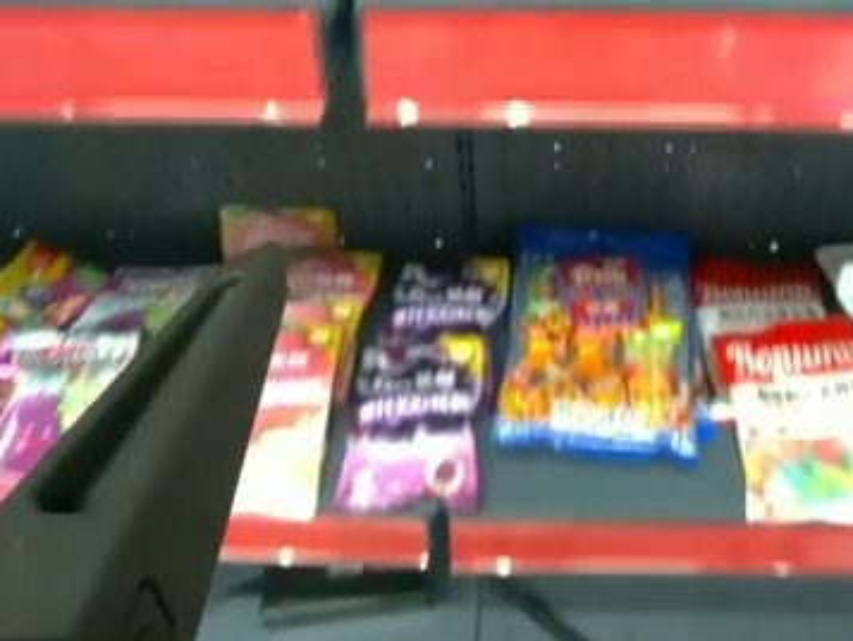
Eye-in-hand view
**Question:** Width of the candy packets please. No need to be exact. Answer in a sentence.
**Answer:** Width-wise, the candy packets comes in at 0.15 m.

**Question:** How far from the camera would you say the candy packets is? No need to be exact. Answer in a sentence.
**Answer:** The z-distance from the camera to the candy packets is 0.64 m.

